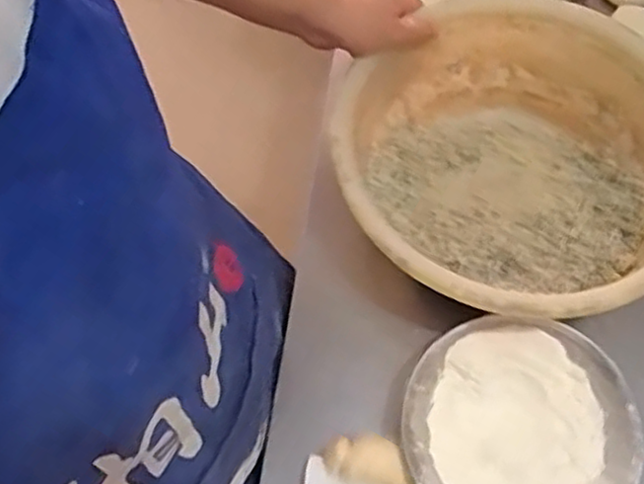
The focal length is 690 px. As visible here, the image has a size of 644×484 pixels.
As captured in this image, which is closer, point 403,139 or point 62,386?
point 62,386

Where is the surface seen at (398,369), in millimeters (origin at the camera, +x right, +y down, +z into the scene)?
(73, 117, 622)

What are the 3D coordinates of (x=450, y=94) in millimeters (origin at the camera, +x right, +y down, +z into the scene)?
(138, -156, 718)

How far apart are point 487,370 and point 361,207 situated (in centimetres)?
17.5

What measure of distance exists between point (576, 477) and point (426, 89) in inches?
15.99

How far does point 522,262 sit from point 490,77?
225 millimetres

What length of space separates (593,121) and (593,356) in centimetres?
27.1

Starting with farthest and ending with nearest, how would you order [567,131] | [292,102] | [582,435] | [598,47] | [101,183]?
[292,102] > [567,131] > [598,47] > [582,435] > [101,183]

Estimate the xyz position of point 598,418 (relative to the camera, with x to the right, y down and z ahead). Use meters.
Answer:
(0.232, 0.147, 0.543)

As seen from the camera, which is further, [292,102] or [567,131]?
[292,102]

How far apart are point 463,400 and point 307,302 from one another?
178 millimetres

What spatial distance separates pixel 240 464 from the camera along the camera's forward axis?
0.512 metres

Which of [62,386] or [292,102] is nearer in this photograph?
[62,386]

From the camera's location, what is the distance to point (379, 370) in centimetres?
62.9

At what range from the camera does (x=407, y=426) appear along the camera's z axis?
1.759 feet

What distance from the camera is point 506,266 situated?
1.990 ft

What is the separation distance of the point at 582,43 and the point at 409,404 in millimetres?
391

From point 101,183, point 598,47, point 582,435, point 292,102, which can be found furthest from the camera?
point 292,102

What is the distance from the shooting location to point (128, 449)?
0.358m

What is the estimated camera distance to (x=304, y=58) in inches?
51.25

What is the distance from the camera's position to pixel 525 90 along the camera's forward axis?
72.2 cm

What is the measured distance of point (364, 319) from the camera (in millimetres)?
642

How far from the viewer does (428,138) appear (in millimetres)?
720
